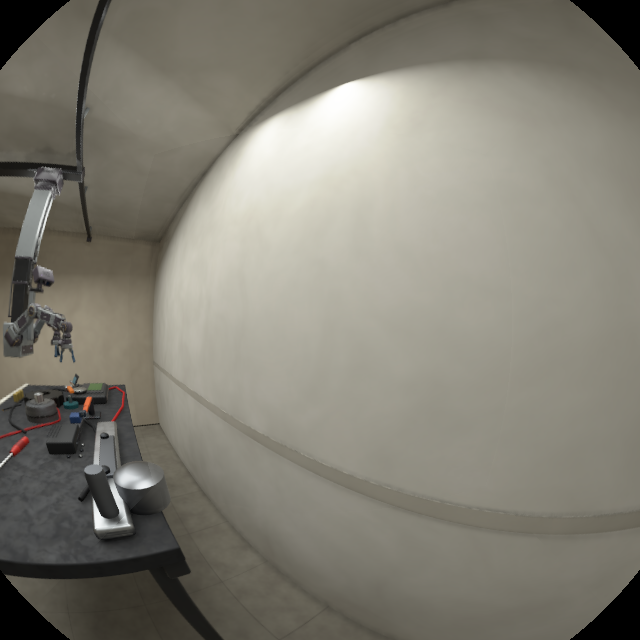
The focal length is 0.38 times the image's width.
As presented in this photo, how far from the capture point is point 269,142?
3.000 ft

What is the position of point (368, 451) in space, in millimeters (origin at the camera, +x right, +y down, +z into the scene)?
(118, 320, 529)

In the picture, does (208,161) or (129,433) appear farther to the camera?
(208,161)

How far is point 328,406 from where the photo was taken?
623 millimetres

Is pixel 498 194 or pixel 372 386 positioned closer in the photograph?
pixel 498 194

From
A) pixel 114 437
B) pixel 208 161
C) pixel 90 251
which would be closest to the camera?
pixel 114 437

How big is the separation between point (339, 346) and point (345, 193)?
16.23 inches

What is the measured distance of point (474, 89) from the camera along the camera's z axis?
322 mm

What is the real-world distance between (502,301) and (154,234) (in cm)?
349.2

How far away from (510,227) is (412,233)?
0.211m

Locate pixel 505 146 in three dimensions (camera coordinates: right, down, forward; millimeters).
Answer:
(385, -360, 311)

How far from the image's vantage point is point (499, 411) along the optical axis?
0.340 m

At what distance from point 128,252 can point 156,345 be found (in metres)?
1.360

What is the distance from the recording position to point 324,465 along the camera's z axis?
61.6 cm

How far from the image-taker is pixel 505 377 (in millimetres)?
340

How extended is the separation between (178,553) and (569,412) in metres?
0.777

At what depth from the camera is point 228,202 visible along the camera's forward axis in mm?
1144

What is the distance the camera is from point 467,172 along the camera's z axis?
1.248 ft

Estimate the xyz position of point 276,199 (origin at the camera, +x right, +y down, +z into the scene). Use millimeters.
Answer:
(-162, -450, 829)

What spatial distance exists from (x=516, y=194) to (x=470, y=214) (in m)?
0.110

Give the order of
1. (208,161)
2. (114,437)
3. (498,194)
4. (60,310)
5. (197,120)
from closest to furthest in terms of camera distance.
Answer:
(498,194)
(114,437)
(197,120)
(208,161)
(60,310)

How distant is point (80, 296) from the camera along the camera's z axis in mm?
2014

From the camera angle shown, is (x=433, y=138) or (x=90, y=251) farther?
(x=90, y=251)
